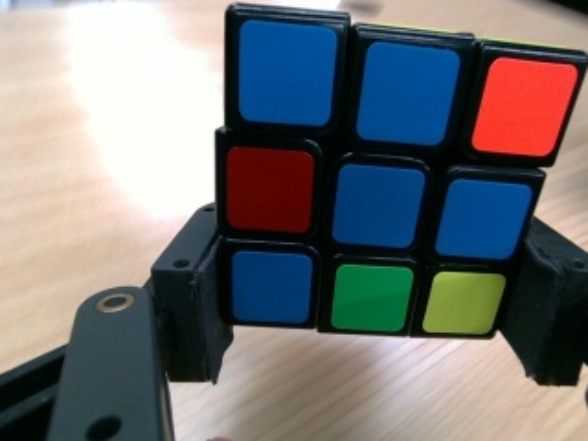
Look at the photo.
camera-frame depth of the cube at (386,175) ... 3 inches
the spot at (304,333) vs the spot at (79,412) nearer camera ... the spot at (79,412)
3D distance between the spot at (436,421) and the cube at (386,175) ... 4 inches
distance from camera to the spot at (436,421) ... 5 inches
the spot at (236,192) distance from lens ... 3 inches
